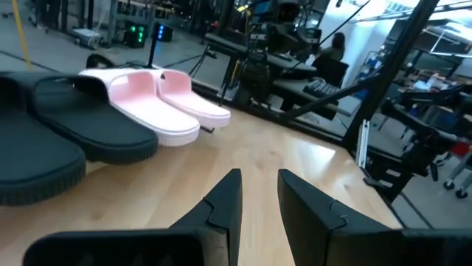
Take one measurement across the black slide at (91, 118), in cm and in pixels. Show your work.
True size ~ 15.5 cm
Edge pixels: (34, 73), (143, 159)
Size in pixels = sqrt((143 - 34)**2 + (159 - 73)**2) = 139 px
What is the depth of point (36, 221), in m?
0.232
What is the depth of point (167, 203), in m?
0.310
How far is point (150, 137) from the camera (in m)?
0.282
